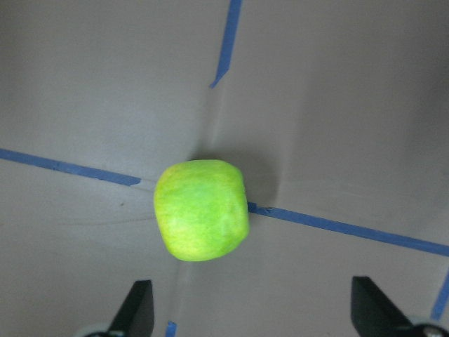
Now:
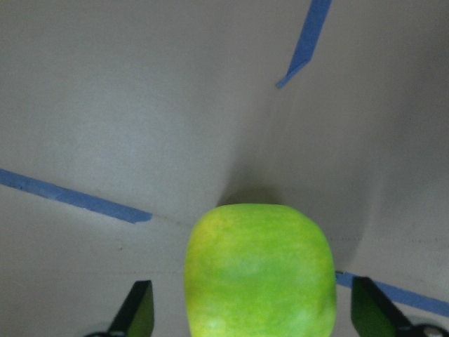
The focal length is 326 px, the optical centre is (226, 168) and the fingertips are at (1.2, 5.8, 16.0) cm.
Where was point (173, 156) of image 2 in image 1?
[151, 138]
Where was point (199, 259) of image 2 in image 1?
[161, 187]
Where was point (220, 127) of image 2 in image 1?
[178, 117]
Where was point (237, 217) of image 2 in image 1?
[183, 164]
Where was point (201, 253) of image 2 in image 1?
[162, 184]
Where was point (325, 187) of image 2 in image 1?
[250, 150]
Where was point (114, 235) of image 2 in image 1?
[116, 195]
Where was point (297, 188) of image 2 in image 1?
[232, 152]
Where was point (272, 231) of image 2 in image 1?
[203, 169]
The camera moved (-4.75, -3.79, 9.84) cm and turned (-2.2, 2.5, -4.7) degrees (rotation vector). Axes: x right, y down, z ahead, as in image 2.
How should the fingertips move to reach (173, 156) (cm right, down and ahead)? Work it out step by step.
In image 1: (151, 138)
Lens distortion: small
Corrected for the turn = (151, 138) rotated by (2.2, -2.5, 4.7) degrees = (139, 118)
Shift in y = 118 − 156 = -38 px
Pixels from centre = 118 − 168 = -50 px
Depth = (focal length × move down − pixels from centre × move ahead) ÷ shift = (326 × (-3.79) − (-50) × 9.84) ÷ (-38) = (-1235.54 − (-492)) ÷ (-38) = -743.54 ÷ (-38) = 19.6 cm
Right of the camera = (x − centre x) × depth ÷ focal length = (173 − 226) × 19.6 ÷ 326 = -3.2 cm
Down from the camera = (y − centre y) × depth ÷ focal length = (156 − 168) × 19.6 ÷ 326 = -0.7 cm
Offset = (right, down, depth) − fingertips = (-3.2, -0.7, 19.6) − (1.2, 5.8, 16.0) = (-4.4, -6.5, 3.6) cm
Would the fingertips close on that exact spot? no
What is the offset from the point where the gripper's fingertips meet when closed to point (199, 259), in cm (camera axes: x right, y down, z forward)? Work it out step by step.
In image 1: (161, 187)
Lens distortion: small
Corrected for the turn = (161, 187) rotated by (2.2, -2.5, 4.7) degrees = (145, 169)
Shift in y = 169 − 259 = -90 px
Pixels from centre = 169 − 168 = 1 px
Depth = (focal length × move down − pixels from centre × move ahead) ÷ shift = (326 × (-3.79) − 1 × 9.84) ÷ (-90) = (-1235.54 − 9.84) ÷ (-90) = -1245.38 ÷ (-90) = 13.8 cm
Right of the camera = (x − centre x) × depth ÷ focal length = (199 − 226) × 13.8 ÷ 326 = -1.1 cm
Down from the camera = (y − centre y) × depth ÷ focal length = (259 − 168) × 13.8 ÷ 326 = 3.9 cm
Offset = (right, down, depth) − fingertips = (-1.1, 3.9, 13.8) − (1.2, 5.8, 16.0) = (-2.3, -1.9, -2.2) cm
Would the fingertips close on that exact spot? no
